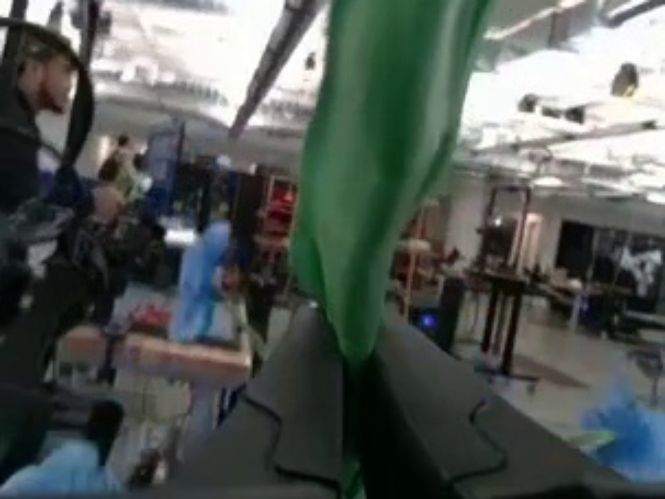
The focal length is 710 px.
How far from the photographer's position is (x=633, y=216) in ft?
17.626

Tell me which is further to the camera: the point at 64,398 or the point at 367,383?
the point at 64,398

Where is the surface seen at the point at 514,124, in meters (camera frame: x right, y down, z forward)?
(1.344, -0.940, 5.461)

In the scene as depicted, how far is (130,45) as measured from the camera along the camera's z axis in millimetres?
4557

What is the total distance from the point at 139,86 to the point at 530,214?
299.3 cm

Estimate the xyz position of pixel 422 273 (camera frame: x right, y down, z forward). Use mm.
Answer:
(662, 179, 5495)

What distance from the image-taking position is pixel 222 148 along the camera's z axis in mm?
4990

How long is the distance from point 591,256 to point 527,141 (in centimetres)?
95.2

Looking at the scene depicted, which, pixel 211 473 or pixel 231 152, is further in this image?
pixel 231 152

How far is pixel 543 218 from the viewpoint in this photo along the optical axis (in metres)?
5.451

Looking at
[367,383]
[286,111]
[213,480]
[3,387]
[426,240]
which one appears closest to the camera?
[213,480]

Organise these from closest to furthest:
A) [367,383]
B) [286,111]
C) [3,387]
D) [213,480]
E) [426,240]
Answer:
[213,480] → [367,383] → [3,387] → [286,111] → [426,240]

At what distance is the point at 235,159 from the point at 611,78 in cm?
267.9

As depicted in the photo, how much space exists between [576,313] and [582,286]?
0.193 m

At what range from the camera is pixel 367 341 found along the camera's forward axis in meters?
0.090

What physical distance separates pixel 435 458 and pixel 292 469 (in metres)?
0.013

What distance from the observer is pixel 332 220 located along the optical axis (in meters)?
0.095

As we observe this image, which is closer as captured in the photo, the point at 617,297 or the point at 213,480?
the point at 213,480

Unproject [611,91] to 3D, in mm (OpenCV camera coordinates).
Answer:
(1954, -1123, 5222)

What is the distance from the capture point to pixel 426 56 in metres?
0.090

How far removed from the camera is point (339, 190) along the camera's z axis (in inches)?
3.70

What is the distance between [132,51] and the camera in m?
4.582

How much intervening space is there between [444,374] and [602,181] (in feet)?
18.795
